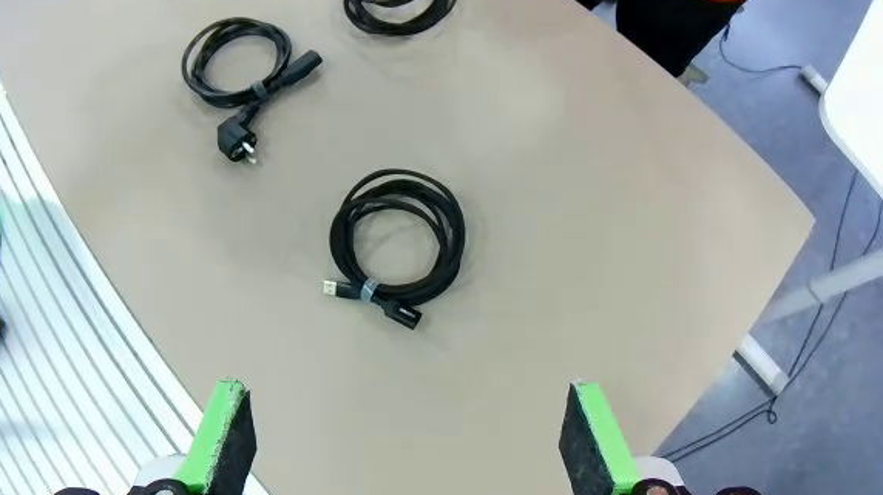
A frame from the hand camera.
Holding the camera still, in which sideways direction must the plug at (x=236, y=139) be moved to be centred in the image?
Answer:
right
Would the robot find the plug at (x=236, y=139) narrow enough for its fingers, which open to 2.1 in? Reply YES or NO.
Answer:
YES
